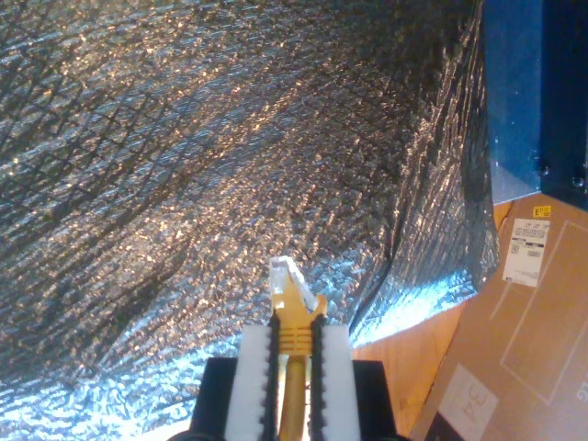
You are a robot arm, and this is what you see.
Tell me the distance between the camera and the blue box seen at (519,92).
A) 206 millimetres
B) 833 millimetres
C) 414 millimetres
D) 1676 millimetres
C)
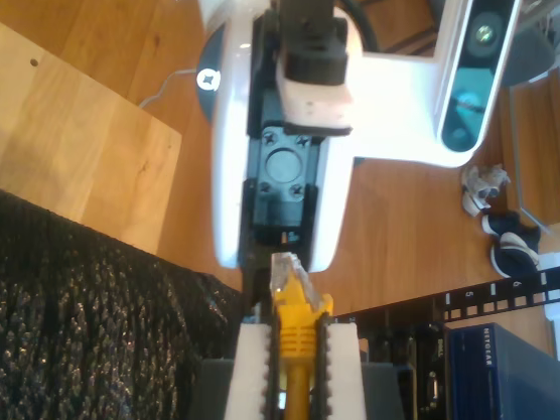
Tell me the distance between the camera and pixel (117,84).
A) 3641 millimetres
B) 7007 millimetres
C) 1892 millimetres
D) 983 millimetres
C)
